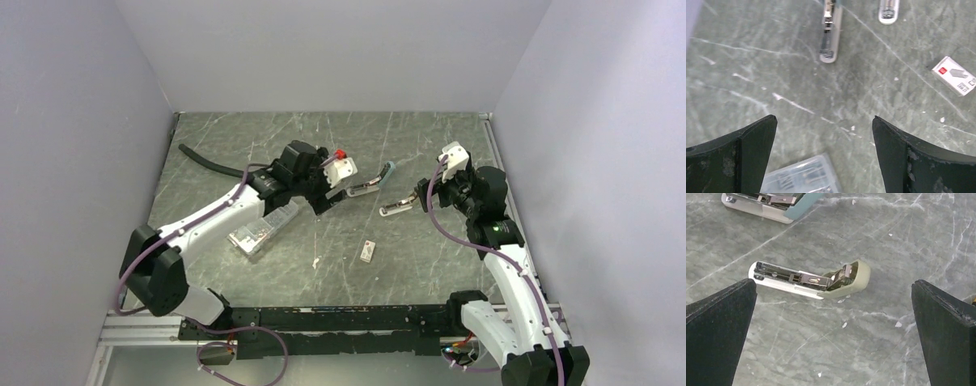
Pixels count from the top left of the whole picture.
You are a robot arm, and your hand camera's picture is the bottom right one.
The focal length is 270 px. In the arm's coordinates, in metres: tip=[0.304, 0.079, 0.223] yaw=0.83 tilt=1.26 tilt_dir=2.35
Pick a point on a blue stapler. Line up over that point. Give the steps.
Blue stapler: at (774, 206)
Going straight down, the gripper lands at: (811, 327)
Error right in the image ~ -0.060 m
Error up in the image ~ 0.154 m
Image right, in the arm's axes = (cos(yaw), sin(yaw)) = (cos(0.83), sin(0.83)) = (0.675, 0.738)
Image up, in the arm's axes = (-sin(yaw), cos(yaw)) = (-0.738, 0.675)
Move = error right * image right + error up * image up = -0.060 * (0.675, 0.738) + 0.154 * (-0.738, 0.675) = (-0.154, 0.060) m
New position = tip + move = (0.304, 0.079) + (-0.154, 0.060) = (0.150, 0.139) m
Length of the move = sqrt((-0.154)**2 + 0.060**2) = 0.165 m
Lined up already (within 0.02 m)? 0.165 >= 0.02, so no
